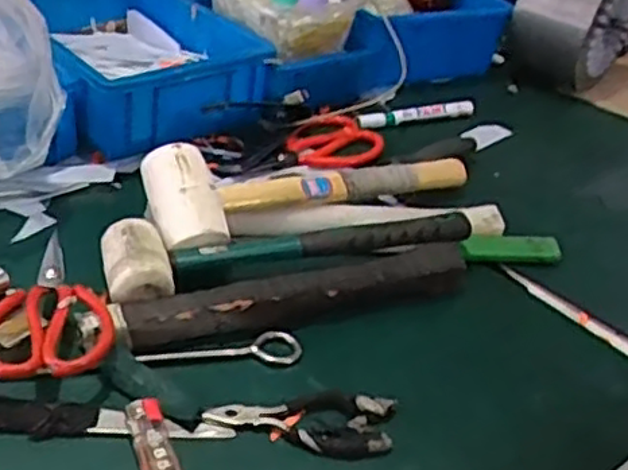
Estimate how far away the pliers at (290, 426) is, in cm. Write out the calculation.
Edges: (201, 417), (387, 433)
Real span parallel to the image plane: about 11.9 cm
Span in the image = sqrt((387 - 201)^2 + (433 - 417)^2) = 187 px
Focal length: about 810 px
Depth = focal length * real span / span in the image = 810 * 11.9 / 187 = 51.5 cm
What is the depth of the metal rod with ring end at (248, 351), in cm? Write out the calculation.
Edges: (135, 356), (301, 356)
Real span parallel to the image plane: about 11.7 cm
Span in the image = 301 - 135 = 166 px
Depth = focal length * real span / span in the image = 810 * 11.7 / 166 = 57.1 cm
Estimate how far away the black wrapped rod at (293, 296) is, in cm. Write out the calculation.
Edges: (128, 331), (466, 265)
Real span parallel to the image plane: about 25.4 cm
Span in the image = sqrt((466 - 128)^2 + (331 - 265)^2) = 344 px
Depth = focal length * real span / span in the image = 810 * 25.4 / 344 = 59.8 cm
